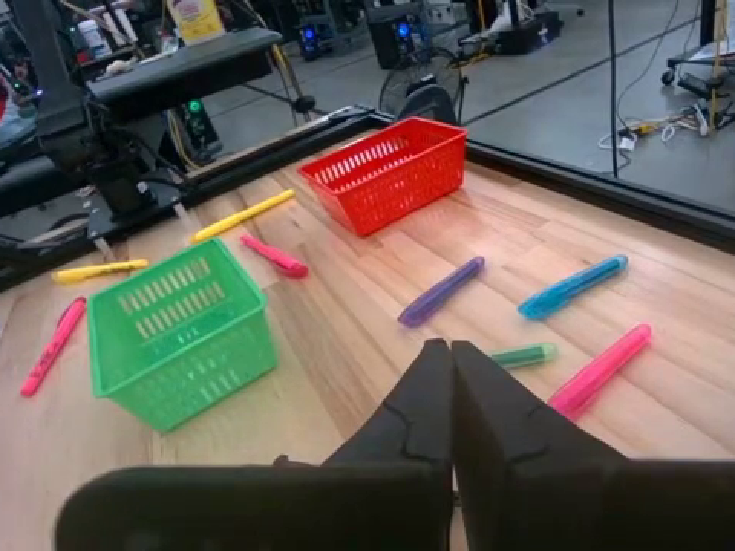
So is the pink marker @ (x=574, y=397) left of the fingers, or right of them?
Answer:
Right
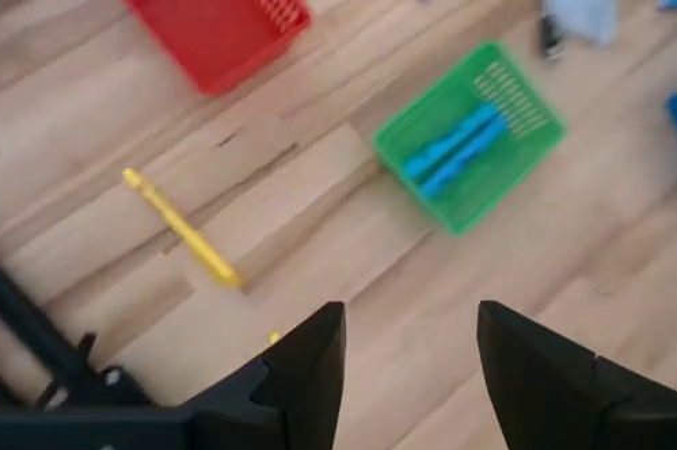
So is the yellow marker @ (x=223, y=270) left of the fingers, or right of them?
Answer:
Left
